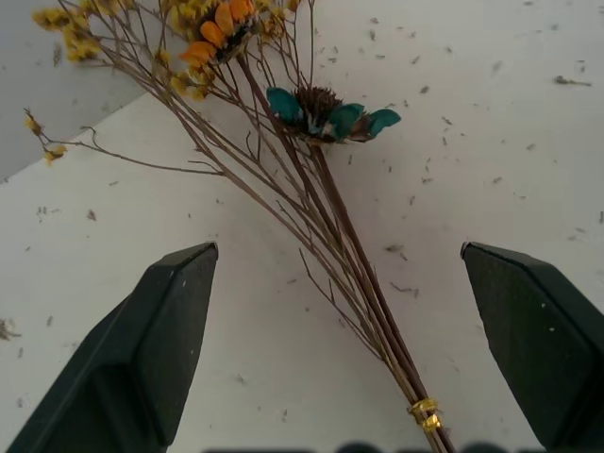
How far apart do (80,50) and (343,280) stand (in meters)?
0.18

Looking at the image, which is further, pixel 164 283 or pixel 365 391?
pixel 365 391

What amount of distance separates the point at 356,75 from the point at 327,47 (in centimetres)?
2.2

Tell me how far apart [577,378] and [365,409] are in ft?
0.29

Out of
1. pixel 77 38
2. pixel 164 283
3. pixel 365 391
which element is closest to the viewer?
pixel 164 283

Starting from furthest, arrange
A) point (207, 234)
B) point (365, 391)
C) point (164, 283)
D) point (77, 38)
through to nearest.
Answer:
point (77, 38) → point (207, 234) → point (365, 391) → point (164, 283)

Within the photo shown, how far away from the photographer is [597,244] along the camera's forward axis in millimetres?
139

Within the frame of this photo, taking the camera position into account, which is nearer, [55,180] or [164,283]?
[164,283]

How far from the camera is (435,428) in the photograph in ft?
0.42

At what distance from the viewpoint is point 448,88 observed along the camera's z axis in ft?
0.54

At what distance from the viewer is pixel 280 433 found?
0.14m

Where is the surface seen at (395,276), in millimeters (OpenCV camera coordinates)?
(37, 19, 148)

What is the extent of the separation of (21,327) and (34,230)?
0.153 ft

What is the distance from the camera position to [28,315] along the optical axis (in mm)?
170

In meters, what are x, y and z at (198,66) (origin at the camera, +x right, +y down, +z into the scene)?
(-0.044, -0.069, 0.154)

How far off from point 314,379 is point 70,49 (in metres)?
0.21

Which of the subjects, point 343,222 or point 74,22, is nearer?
point 343,222

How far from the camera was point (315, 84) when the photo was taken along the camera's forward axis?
175 mm

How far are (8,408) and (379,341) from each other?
164 millimetres

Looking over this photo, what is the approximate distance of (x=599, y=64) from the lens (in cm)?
15.6

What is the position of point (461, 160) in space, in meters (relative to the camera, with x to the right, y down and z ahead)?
(0.067, -0.029, 0.156)

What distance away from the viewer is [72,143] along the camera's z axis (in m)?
0.19

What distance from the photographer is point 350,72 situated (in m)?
0.17
